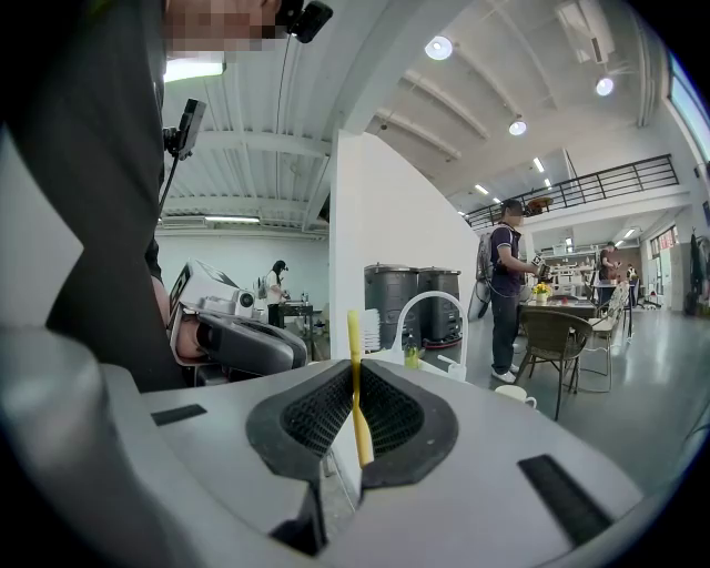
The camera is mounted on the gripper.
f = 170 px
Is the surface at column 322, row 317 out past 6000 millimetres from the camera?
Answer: No.
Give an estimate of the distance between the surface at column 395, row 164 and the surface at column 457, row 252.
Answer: My estimate is 199.1 centimetres.
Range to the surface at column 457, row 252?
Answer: Its depth is about 294.9 centimetres.
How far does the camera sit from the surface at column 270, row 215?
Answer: That's 348.3 centimetres.
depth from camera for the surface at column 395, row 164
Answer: Roughly 257.1 centimetres from the viewpoint.
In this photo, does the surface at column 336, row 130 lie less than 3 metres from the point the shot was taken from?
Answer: Yes.
